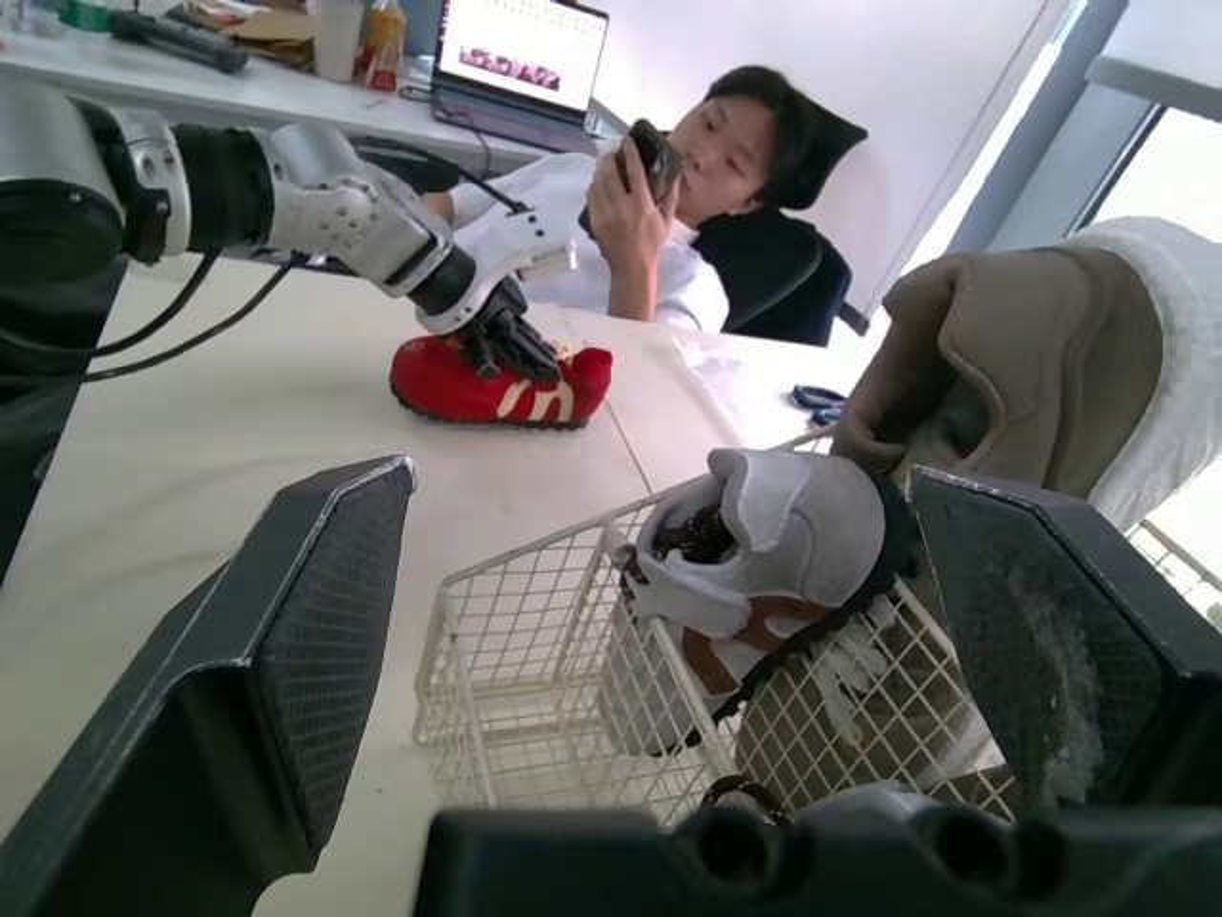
the white shoe located at <760, 554> breadth: 71 mm
distance camera to the red shoe located at <434, 383>: 544 mm
the phone vs the white shoe located at <760, 554> farther: The phone
